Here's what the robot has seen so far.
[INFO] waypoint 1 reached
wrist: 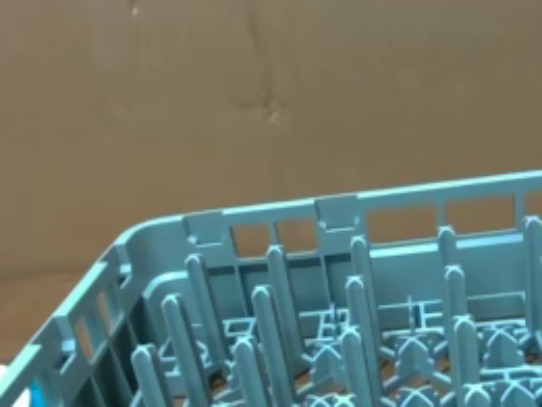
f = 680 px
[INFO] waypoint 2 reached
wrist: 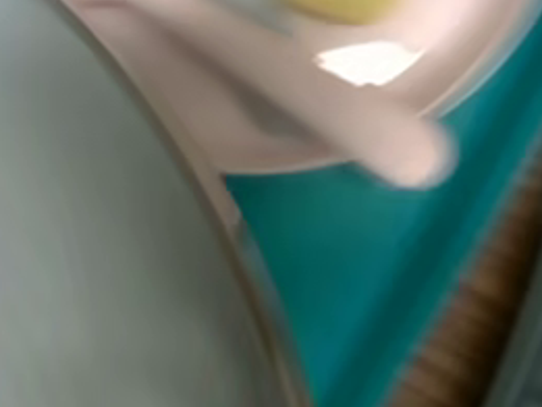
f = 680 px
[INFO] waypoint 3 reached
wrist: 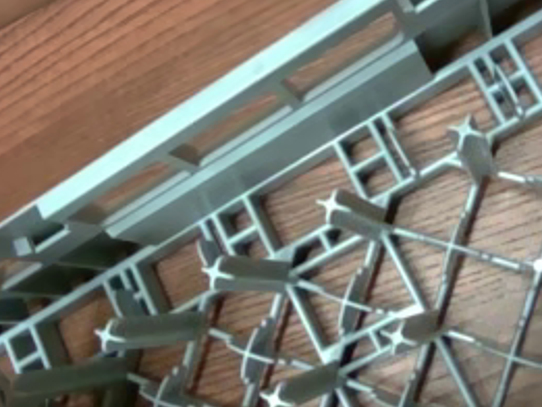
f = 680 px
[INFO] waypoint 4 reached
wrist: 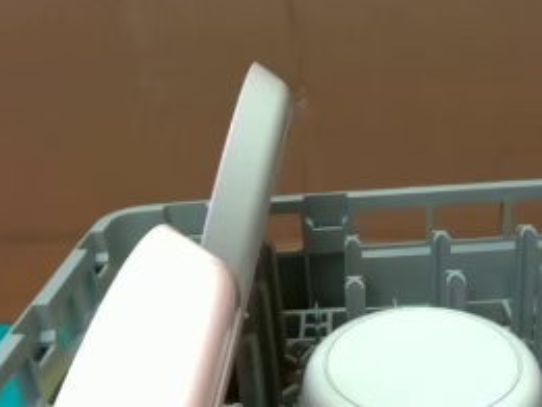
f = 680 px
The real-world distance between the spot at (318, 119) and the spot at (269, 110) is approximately 0.32 m.
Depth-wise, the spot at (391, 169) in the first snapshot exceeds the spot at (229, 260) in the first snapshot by 0.13 m.
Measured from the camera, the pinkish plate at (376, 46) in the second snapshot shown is 0.21 m away.
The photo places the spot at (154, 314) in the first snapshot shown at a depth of 0.46 m.
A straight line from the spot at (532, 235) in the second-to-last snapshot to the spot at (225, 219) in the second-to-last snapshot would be 0.15 m long.
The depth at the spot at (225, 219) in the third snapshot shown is 0.35 m.
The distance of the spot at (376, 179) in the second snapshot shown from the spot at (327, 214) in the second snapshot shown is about 0.02 m.
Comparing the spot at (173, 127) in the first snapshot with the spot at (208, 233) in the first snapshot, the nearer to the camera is the spot at (208, 233) in the first snapshot.
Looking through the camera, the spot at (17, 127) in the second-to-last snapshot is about 0.42 m away.
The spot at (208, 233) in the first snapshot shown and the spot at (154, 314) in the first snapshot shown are 0.07 m apart.
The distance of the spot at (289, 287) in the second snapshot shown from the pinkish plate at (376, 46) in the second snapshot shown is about 0.08 m.
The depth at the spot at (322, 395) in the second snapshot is 0.23 m.
